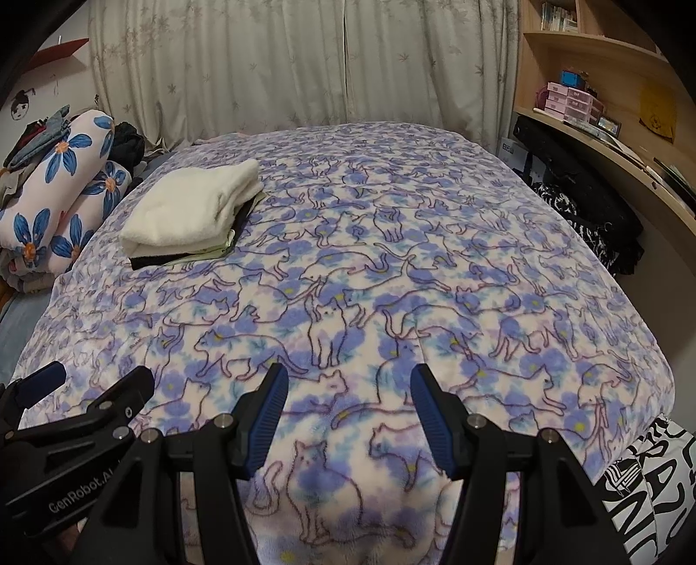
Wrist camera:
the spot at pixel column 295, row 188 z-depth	60.9 centimetres
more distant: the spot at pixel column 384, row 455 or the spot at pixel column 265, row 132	the spot at pixel column 265, row 132
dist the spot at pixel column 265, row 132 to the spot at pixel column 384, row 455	153.8 centimetres
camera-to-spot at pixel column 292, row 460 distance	21.0 centimetres
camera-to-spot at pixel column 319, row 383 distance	28.1 centimetres
